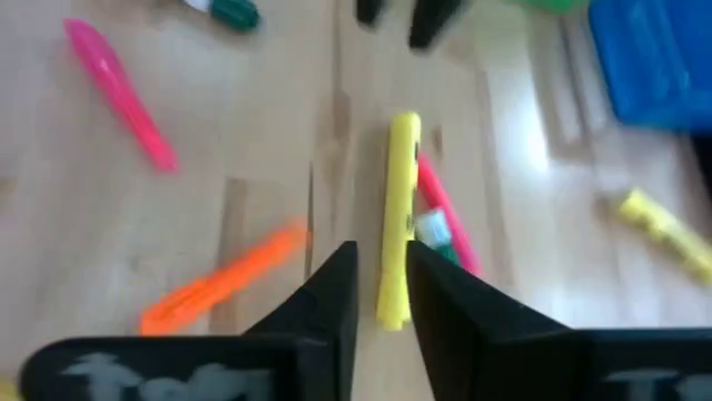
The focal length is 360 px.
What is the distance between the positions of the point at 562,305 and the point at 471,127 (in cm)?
13.3

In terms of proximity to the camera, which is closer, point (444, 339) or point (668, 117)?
point (444, 339)

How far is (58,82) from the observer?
17.2cm

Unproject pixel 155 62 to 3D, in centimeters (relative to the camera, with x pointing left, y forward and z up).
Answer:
(10.5, 19.0, 7.1)

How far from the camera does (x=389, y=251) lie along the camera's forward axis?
19.2 centimetres

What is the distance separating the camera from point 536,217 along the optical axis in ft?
0.820

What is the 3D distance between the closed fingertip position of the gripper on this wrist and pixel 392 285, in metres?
0.080

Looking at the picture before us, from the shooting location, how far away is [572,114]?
29.4cm

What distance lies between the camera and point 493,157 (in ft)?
0.827

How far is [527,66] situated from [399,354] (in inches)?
9.60

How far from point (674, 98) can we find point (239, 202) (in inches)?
12.30

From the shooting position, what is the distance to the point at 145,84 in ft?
0.609

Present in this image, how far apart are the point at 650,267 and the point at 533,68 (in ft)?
0.587

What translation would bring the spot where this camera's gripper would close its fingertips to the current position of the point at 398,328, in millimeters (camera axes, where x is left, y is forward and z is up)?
(-12, 72, -47)

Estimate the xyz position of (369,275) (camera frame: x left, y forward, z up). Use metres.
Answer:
(-0.009, 0.198, -0.043)

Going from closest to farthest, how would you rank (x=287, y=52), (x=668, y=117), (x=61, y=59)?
(x=61, y=59) → (x=287, y=52) → (x=668, y=117)

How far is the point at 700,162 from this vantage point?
1.082 ft

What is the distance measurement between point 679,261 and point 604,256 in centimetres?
8.2

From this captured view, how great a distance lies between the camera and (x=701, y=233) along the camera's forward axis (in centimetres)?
30.6

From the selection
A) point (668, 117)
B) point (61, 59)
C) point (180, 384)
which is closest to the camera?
point (180, 384)

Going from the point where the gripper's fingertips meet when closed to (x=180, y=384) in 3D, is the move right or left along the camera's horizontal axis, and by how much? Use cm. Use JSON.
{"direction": "left", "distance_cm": 2.8}

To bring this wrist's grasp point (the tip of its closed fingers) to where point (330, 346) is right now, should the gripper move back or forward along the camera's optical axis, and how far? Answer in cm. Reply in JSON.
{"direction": "back", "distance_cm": 5.6}

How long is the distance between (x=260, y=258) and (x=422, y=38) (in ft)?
0.407

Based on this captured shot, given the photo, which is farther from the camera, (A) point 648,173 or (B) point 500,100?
(A) point 648,173

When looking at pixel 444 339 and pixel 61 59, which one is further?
pixel 61 59

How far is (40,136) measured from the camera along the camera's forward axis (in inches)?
6.43

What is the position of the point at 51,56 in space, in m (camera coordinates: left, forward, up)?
(0.147, 0.174, 0.068)
